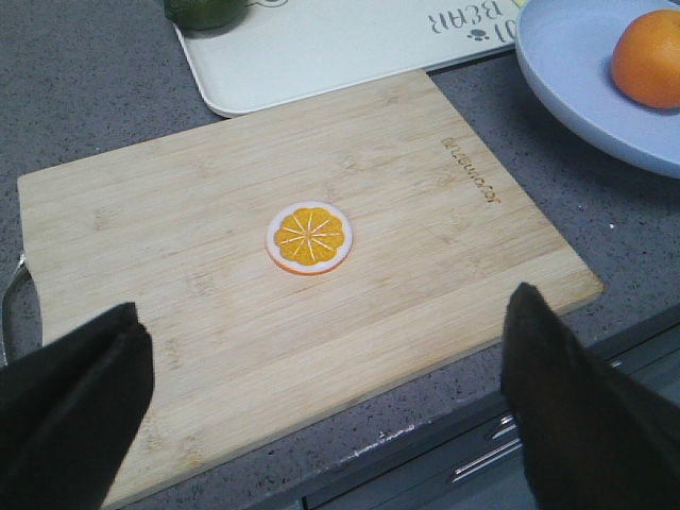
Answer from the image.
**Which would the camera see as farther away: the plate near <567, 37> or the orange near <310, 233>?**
The plate.

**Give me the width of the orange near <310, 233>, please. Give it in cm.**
5.6 cm.

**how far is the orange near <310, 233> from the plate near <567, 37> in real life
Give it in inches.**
11.8 in.

